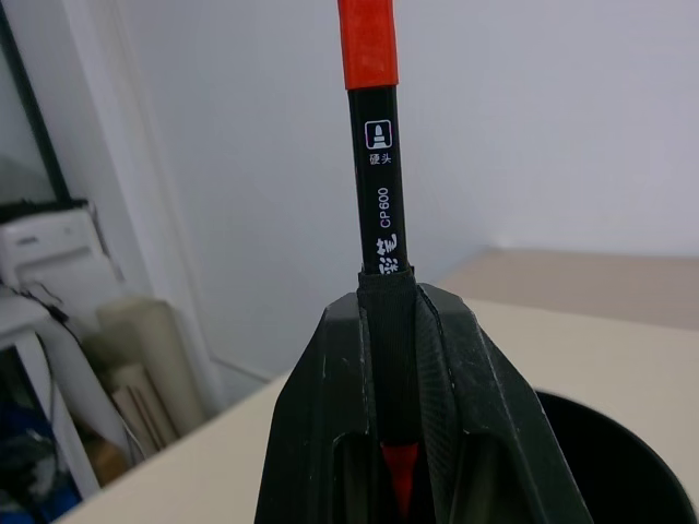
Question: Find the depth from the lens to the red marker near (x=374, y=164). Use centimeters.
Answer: 8.7

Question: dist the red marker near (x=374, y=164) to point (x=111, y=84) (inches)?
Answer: 49.3

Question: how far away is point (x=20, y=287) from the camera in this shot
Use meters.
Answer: 1.144

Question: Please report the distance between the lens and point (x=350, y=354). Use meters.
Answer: 0.071

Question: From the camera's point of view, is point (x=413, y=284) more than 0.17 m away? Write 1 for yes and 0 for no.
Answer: 0

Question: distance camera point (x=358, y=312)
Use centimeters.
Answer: 8.5

